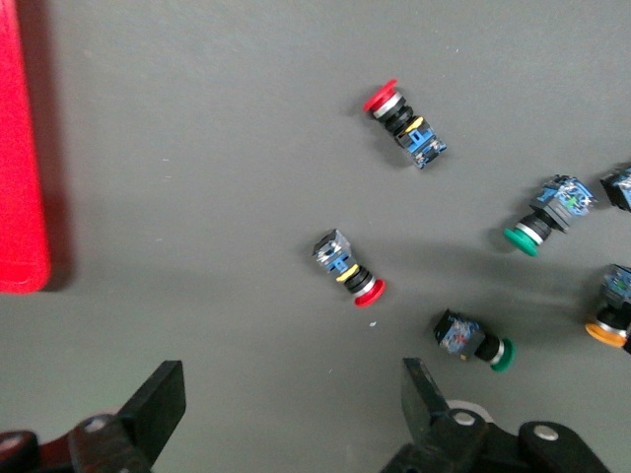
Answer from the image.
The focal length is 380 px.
For the mat at (292, 404) versus pixel (199, 44), closer to the camera is pixel (199, 44).
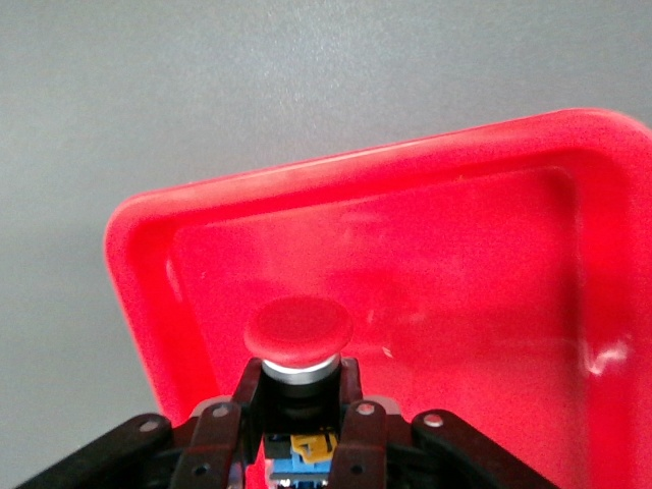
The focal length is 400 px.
For the red button at (299, 331) versus pixel (439, 40), closer to the camera is the red button at (299, 331).
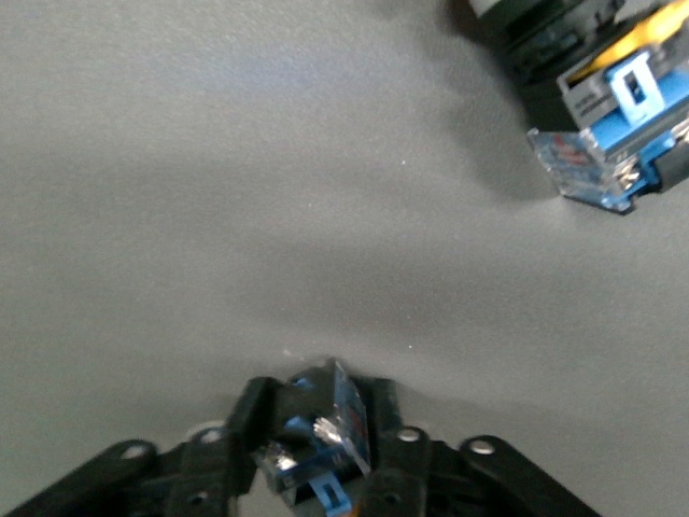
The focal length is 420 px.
For pixel (195, 168) versus pixel (174, 491), closer to the camera is pixel (174, 491).
